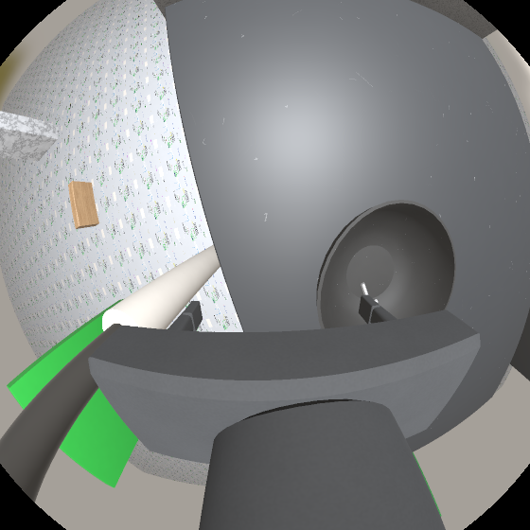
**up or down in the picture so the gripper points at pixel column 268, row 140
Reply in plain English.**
Head up to aim at pixel column 268, row 140.

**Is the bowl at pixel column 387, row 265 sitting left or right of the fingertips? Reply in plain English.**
Right, that's it.

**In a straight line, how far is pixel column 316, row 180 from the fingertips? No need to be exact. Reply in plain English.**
16 cm.

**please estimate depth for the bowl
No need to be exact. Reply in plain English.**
Depth: 23 cm.

